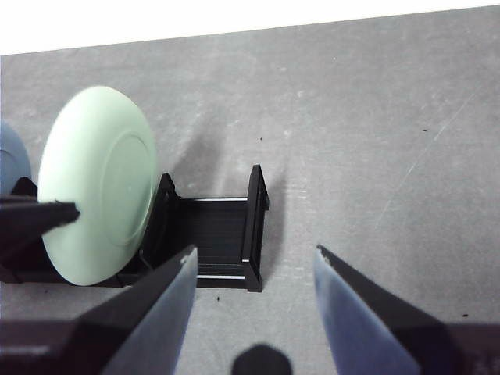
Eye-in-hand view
Which way should the end effector shift to line up with the green plate @ [98, 183], left or right? Answer: left
Along the tool's pointing axis, how far past the tip is the green plate @ [98, 183] (mm)? Answer: ~156 millimetres
